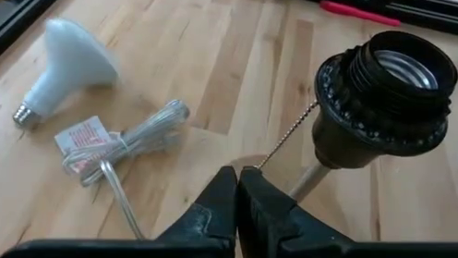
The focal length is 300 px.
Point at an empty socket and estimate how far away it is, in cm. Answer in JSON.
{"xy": [384, 85], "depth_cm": 10.6}
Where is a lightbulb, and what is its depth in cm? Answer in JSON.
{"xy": [66, 57], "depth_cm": 32.6}
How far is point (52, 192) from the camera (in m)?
0.296
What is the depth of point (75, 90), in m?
0.356
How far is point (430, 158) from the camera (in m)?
0.360
